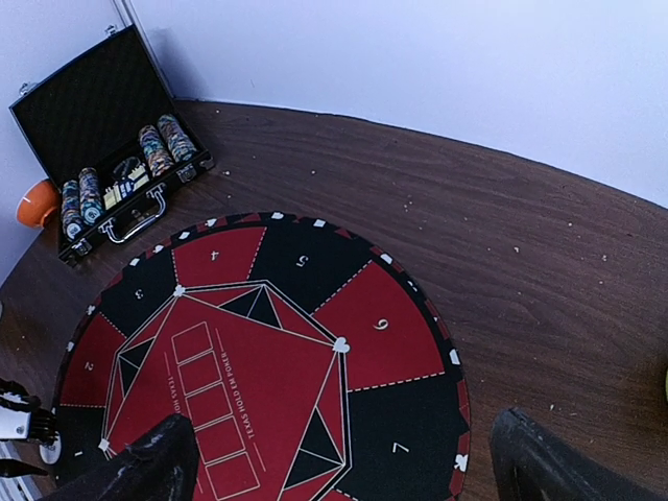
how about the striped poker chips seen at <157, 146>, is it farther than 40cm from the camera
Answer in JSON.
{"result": true}
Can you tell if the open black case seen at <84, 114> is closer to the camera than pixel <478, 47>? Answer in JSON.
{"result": false}
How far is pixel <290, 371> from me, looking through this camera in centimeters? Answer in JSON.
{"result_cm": 31.7}
